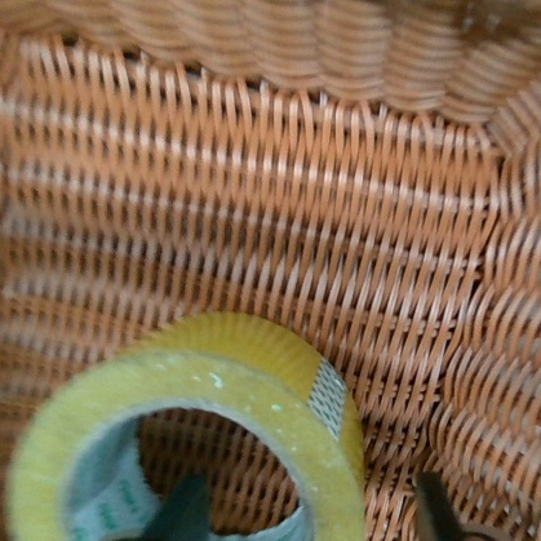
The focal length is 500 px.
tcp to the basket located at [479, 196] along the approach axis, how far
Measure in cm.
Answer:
approximately 1.6 cm
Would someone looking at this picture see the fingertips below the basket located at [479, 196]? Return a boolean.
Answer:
true
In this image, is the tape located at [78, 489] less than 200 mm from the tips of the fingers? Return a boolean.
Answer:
true
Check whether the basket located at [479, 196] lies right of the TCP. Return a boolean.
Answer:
true
